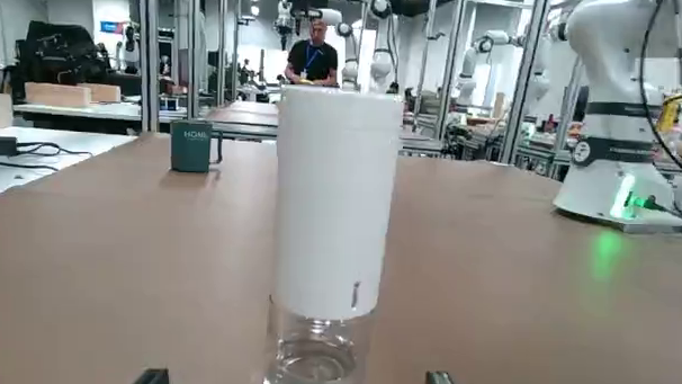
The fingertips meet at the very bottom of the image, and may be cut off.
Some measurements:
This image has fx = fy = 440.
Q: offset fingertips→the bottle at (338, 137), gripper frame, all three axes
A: 14 mm to the right, 89 mm up and 58 mm forward
